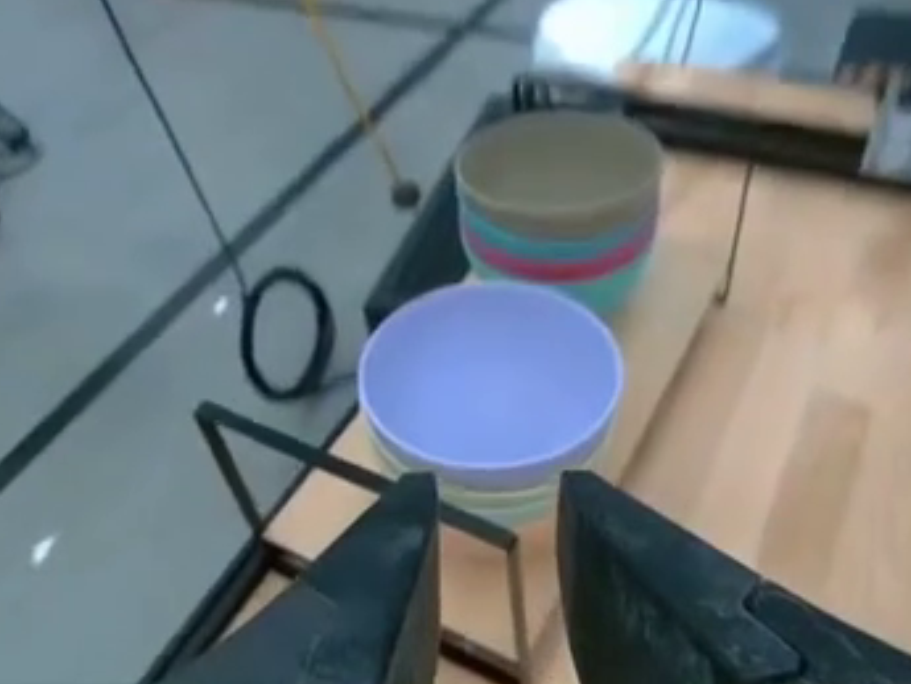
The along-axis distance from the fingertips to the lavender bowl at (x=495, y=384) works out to 368mm.
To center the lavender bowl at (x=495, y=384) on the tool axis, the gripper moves 27mm right and 130mm down.
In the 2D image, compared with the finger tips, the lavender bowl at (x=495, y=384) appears higher.
